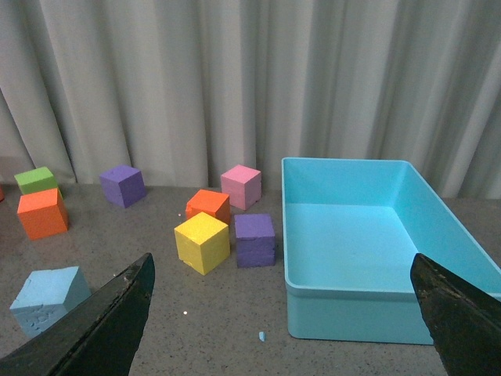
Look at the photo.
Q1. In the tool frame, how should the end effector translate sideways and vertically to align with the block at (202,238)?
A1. Left: 0.078 metres, down: 0.212 metres.

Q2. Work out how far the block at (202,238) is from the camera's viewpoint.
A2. About 0.447 metres.

